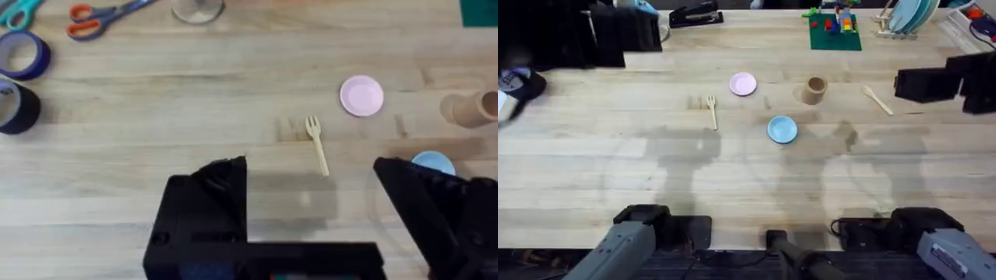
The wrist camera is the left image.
* **the pink plate at 362,95 width (real) (centimeters):** 8.1
* **the pale wooden fork at 316,144 observed depth (centimeters):** 51.3
* **the pale wooden fork at 316,144 to the pink plate at 362,95 dist (centimeters):** 12.7
* **the pink plate at 362,95 depth value (centimeters):** 52.7
